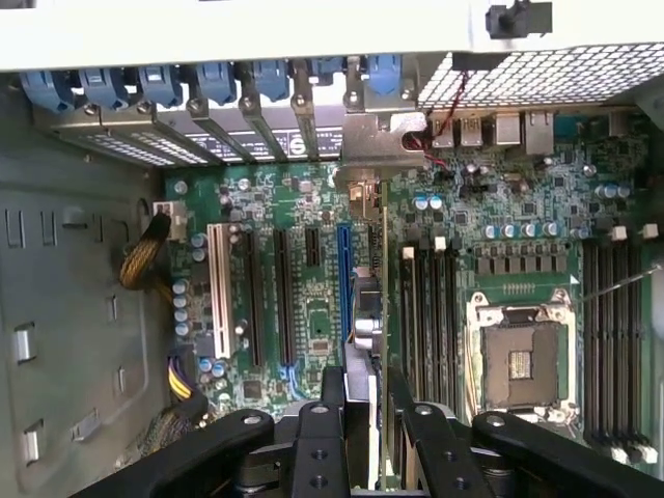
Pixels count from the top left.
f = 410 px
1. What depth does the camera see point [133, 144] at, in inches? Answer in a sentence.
Point [133, 144] lies at roughly 7.4 in from the camera.
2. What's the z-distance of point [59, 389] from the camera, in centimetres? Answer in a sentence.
Point [59, 389] has a depth from the camera of 16.8 cm.
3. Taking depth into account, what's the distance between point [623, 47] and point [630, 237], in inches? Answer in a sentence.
From point [623, 47] to point [630, 237] it is 5.8 in.
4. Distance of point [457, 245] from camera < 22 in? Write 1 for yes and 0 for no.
1
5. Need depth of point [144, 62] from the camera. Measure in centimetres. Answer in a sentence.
From the viewpoint of this photo, point [144, 62] is 11.4 cm away.
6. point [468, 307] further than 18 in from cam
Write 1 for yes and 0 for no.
0
